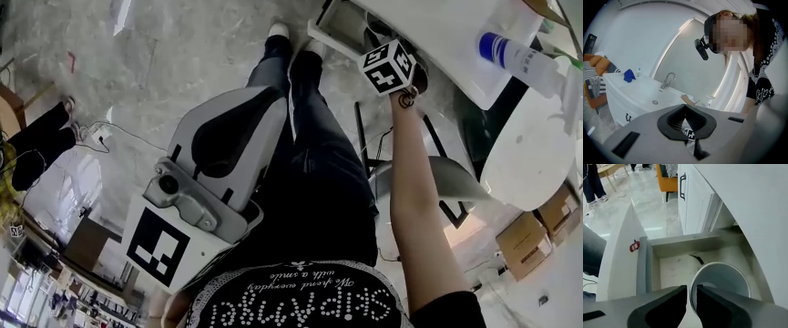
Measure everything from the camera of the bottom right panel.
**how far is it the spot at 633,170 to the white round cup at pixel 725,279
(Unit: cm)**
~325.7 cm

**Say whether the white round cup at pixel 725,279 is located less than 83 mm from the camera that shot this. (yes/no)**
no

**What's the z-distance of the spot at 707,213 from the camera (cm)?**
~17.1 cm

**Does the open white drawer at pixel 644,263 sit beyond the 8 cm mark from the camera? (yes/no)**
yes

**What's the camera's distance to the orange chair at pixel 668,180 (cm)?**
~90.5 cm

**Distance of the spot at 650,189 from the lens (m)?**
~1.355 m

